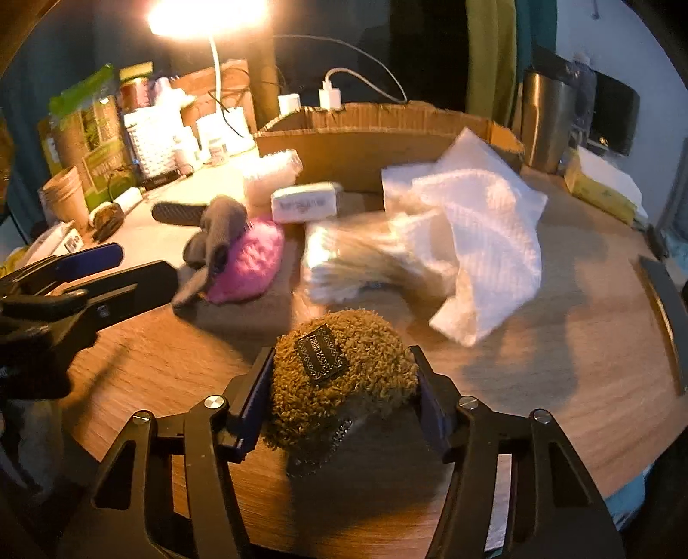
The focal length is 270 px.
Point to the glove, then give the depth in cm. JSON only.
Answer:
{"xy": [214, 232], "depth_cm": 14.1}

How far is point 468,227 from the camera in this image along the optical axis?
131mm

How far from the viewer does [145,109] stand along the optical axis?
0.282 m

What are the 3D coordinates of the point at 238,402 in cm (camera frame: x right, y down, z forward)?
(-3.3, 4.0, 7.5)

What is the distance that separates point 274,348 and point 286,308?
54 mm

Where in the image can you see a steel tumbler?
(546, 125)

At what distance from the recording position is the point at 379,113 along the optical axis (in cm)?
28.4

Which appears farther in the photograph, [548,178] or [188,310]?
[548,178]

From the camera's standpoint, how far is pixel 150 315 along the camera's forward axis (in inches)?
6.52

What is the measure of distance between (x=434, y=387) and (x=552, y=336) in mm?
112

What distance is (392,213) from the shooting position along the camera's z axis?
0.681 feet

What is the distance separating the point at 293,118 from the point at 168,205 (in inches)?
8.18

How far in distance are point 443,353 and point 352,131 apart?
183mm

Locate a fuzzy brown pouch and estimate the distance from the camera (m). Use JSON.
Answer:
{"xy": [344, 369], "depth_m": 0.094}

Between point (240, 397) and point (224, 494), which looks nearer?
point (224, 494)

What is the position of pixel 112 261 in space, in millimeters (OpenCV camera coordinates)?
(-168, -14, 142)

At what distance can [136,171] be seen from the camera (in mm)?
328

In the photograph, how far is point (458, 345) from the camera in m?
0.136

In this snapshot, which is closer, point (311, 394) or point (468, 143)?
point (311, 394)

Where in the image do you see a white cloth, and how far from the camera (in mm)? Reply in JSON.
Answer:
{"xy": [473, 214], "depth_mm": 146}

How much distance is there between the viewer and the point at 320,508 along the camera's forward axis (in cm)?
8.5
